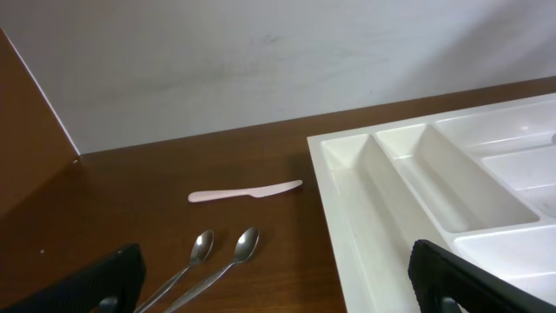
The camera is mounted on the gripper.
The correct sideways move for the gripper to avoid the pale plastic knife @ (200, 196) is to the right.
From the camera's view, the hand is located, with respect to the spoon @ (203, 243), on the right.
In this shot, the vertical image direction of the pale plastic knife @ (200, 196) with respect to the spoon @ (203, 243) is up.
